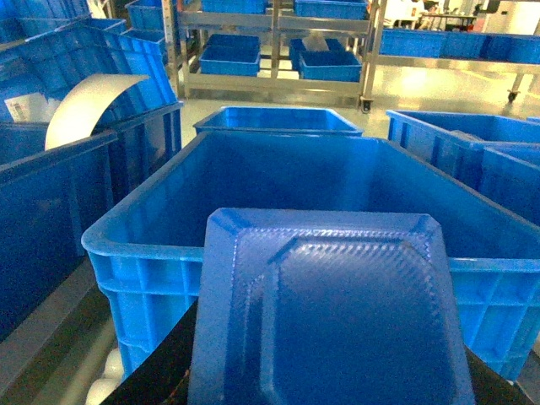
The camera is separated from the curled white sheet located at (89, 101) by 50.8 cm.
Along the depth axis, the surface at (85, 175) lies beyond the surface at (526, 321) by 24.6 cm.
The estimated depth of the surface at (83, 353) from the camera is 34.4 cm.
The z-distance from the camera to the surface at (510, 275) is 20.7 cm.
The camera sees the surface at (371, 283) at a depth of 6.4 cm.
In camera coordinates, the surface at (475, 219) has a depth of 30.8 cm.
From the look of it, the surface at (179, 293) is 20.3 cm from the camera.
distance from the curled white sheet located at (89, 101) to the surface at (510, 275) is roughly 55.8 cm
